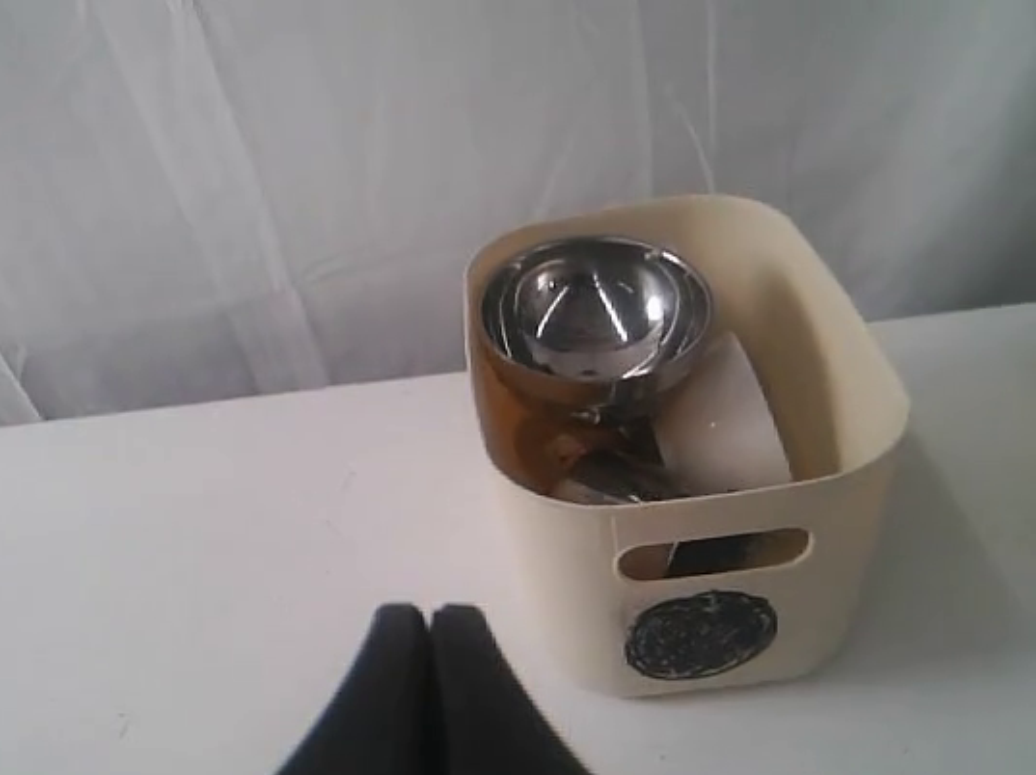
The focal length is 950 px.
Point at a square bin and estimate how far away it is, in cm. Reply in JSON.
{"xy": [763, 621], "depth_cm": 41.8}
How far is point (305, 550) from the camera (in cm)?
58.9
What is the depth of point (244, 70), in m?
0.633
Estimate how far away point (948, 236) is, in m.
0.672
